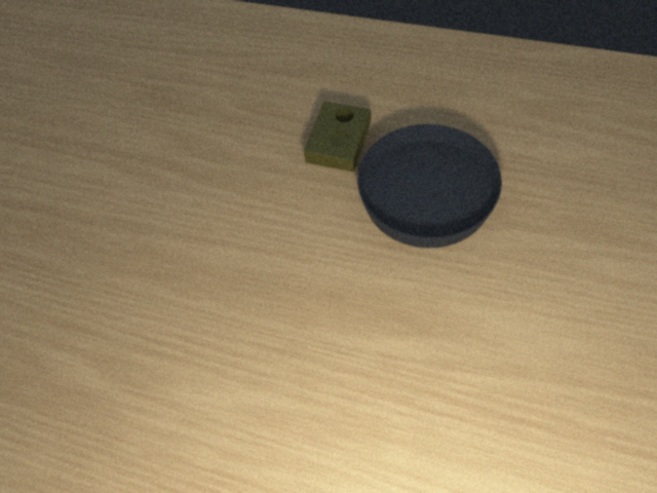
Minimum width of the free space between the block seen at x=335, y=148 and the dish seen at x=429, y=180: 1.2 cm
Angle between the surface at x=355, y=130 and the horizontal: 1 deg
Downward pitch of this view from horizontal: 59 deg
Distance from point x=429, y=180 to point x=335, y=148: 10.7 cm
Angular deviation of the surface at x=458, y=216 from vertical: 90 deg
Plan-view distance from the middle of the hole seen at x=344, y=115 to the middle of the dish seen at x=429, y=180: 13.0 cm
